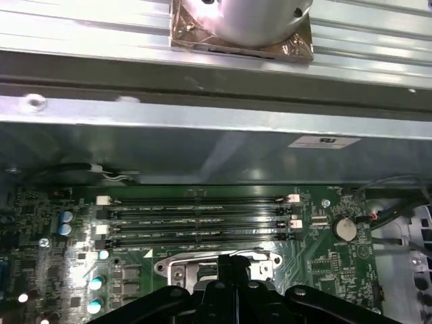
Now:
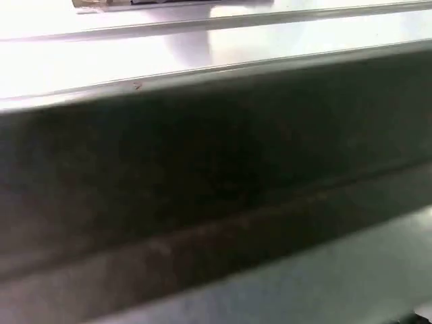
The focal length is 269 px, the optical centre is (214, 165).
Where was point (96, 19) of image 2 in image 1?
[182, 56]
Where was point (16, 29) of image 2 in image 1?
[130, 53]
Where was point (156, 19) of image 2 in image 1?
[222, 63]
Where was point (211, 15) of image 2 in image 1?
[262, 67]
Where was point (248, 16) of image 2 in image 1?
[288, 73]
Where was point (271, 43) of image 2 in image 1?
hidden
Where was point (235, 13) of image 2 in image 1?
[279, 69]
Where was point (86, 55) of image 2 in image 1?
hidden
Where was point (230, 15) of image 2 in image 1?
[275, 70]
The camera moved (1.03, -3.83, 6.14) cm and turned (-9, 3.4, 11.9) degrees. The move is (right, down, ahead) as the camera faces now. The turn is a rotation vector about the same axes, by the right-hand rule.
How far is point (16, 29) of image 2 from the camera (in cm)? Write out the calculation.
In image 1: (130, 53)
Lens distortion: small
With the camera's turn undone = (130, 53) rotated by (9, -3.4, -11.9) degrees = (76, 21)
Parallax in x = 76 - 16 = 60 px
Pixels from centre = 76 - 214 = -138 px
Depth = (focal length * move right - pixels from centre * move ahead) / parallax = (269 * 1.03 - (-138) * 6.14) / 60 = (277.07 - (-847.32)) / 60 = 1124.39 / 60 = 18.7 cm
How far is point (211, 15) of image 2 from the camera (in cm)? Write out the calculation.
In image 1: (262, 67)
Lens distortion: small
With the camera's turn undone = (262, 67) rotated by (9, -3.4, -11.9) degrees = (222, 10)
Parallax in x = 222 - 211 = 11 px
Pixels from centre = 222 - 214 = 8 px
Depth = (focal length * move right - pixels from centre * move ahead) / parallax = (269 * 1.03 - 8 * 6.14) / 11 = (277.07 - 49.12) / 11 = 227.95 / 11 = 20.7 cm
